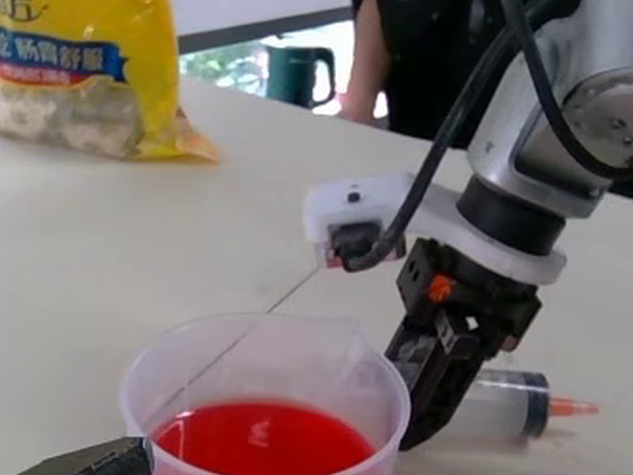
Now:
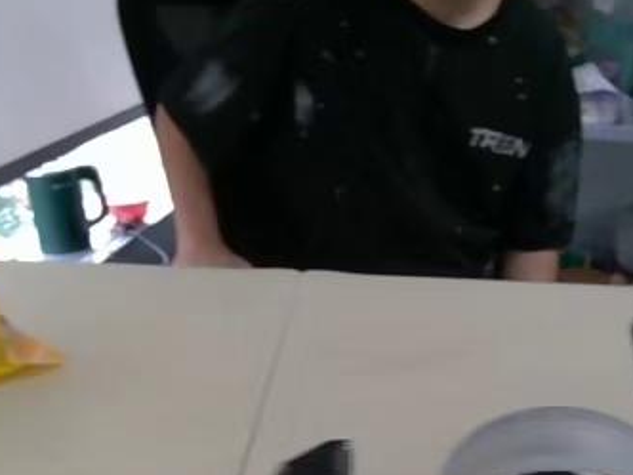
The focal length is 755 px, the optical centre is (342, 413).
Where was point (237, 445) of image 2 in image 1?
hidden
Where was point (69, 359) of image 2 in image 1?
[226, 161]
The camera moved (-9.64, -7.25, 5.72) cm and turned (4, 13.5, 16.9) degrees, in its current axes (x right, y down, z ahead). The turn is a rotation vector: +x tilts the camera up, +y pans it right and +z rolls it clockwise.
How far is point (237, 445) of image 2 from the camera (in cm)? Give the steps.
Match in image 1: hidden, so can't triangulate
Depth ≈ 46.0 cm
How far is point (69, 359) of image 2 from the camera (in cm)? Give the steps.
Match in image 1: (226, 161)
Lens distortion: small
Corrected for the turn = (226, 161) rotated by (-4, -13.5, -16.9) degrees = (-27, 275)
Parallax in x = -27 − 69 = -96 px
Pixels from centre = -27 − 342 = -369 px
Depth = (focal length × move right − pixels from centre × move ahead) / parallax = (755 × (-9.64) − (-369) × 5.72) / (-96) = (-7278.2 − (-2110.68)) / (-96) = -5167.52 / (-96) = 53.8 cm
